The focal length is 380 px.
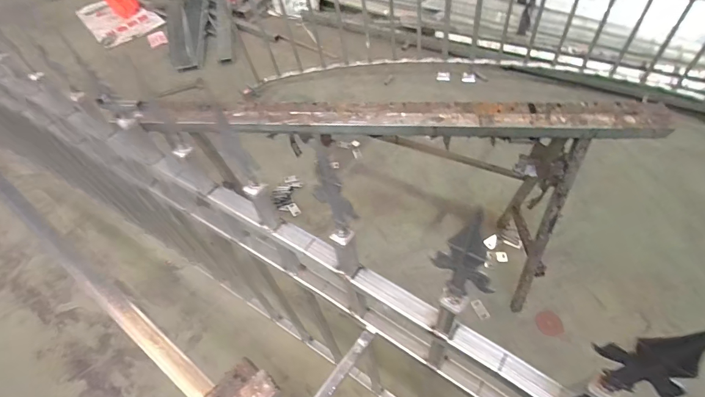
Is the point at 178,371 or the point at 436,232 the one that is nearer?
the point at 178,371

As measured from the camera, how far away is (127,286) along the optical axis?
1.554 m

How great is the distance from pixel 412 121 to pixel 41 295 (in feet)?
5.442

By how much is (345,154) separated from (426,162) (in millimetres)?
407

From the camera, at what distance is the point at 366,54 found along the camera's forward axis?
213.3cm

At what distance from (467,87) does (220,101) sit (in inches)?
55.91

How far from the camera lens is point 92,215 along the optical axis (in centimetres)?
173.1

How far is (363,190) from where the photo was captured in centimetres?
173.4

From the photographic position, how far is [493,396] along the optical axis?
52.7 cm

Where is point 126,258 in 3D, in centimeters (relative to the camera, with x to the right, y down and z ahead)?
(-97.0, 25.8, 162.3)

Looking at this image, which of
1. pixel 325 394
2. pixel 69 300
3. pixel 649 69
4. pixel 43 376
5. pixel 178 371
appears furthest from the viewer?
pixel 649 69

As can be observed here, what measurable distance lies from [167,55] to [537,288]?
255.9cm

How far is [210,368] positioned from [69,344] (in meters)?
0.549

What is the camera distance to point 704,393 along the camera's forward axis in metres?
1.257

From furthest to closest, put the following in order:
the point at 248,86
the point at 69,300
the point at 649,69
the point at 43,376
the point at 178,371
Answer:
the point at 248,86
the point at 649,69
the point at 69,300
the point at 43,376
the point at 178,371

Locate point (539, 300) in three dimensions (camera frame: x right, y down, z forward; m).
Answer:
(0.686, 0.373, 1.384)

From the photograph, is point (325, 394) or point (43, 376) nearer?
point (325, 394)

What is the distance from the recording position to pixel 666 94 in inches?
70.24

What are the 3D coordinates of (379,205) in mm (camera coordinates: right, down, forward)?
(120, 31, 1666)

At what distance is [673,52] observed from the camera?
1.836m

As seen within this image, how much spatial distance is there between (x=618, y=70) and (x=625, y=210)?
909 millimetres

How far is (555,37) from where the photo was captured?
6.260 feet
